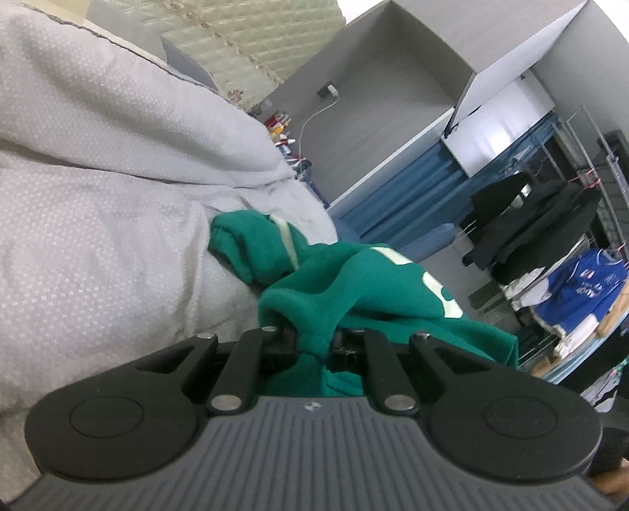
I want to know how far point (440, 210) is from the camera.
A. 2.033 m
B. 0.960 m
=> A.
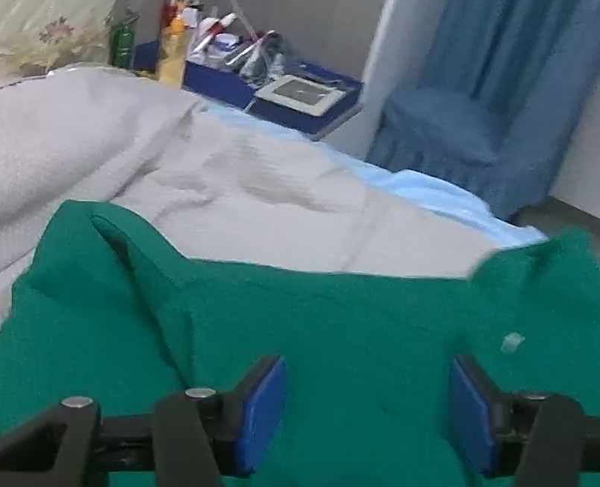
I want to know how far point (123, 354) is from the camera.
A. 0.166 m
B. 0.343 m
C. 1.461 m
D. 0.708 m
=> B.
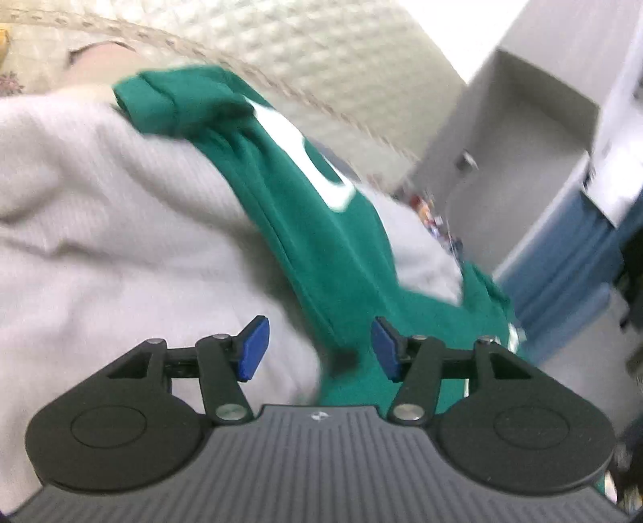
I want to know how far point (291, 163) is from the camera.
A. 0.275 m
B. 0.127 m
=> A.
